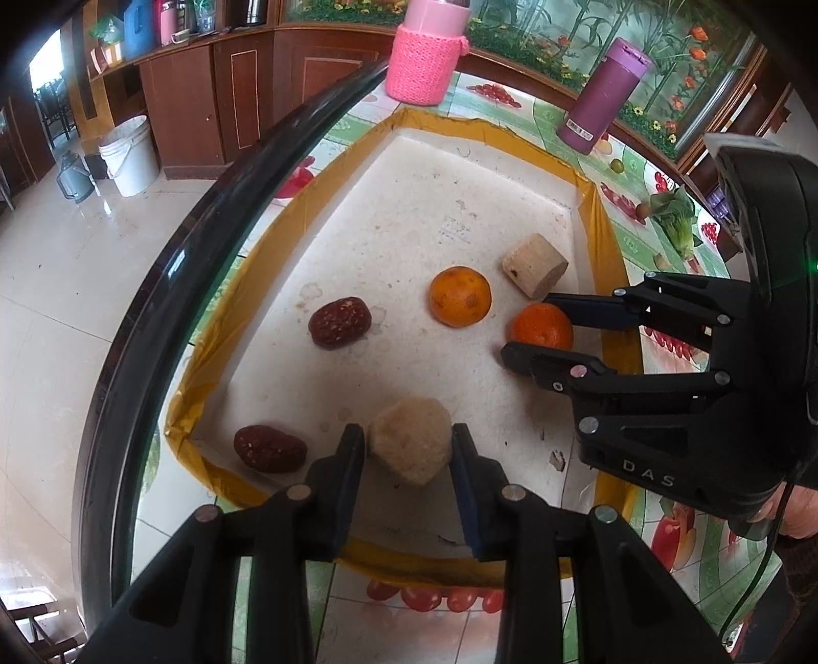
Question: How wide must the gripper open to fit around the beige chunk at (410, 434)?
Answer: About 29 mm, judging by the image.

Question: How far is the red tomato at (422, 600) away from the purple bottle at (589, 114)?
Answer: Roughly 555 mm.

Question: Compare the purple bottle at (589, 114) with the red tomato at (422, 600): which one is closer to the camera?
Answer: Looks like the red tomato.

